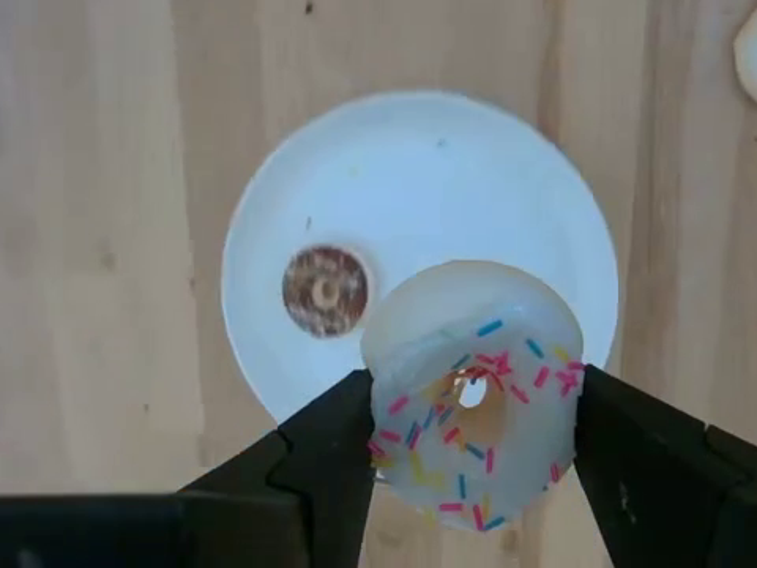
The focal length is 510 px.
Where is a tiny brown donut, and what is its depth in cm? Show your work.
Pixel: (327, 286)
Opposite edges: (325, 245), (325, 336)
Apparent size = 336 - 245 = 91 px
Actual size ~ 4.6 cm
Depth = focal length * actual size / apparent size = 510 * 4.6 / 91 = 25.8 cm
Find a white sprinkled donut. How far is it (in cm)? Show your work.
Pixel: (470, 344)
Opposite edges: (472, 262), (472, 527)
Apparent size = 527 - 262 = 265 px
Actual size ~ 5.7 cm
Depth = focal length * actual size / apparent size = 510 * 5.7 / 265 = 11.0 cm
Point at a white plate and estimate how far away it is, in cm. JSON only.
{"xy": [413, 179], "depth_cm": 25.8}
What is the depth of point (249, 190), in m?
0.25
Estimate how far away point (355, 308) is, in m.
0.26
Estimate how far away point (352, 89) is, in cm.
25.5
